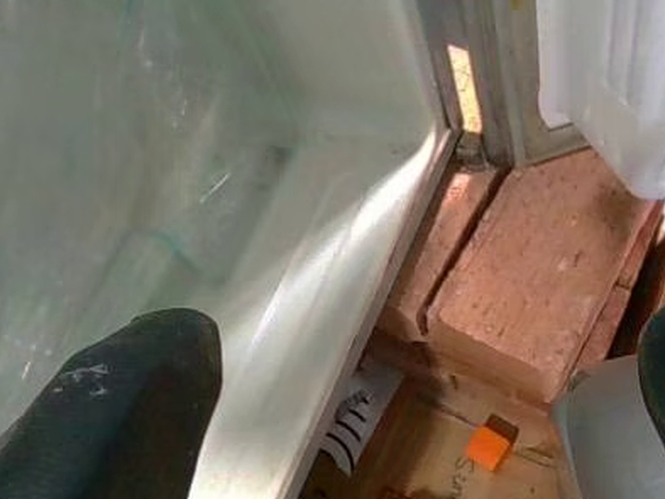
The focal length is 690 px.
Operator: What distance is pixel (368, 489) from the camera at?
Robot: Looks like 58.2 centimetres.
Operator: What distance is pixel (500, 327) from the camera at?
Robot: Looks like 42.6 centimetres.
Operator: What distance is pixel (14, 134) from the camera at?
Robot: Looks like 29.7 centimetres.
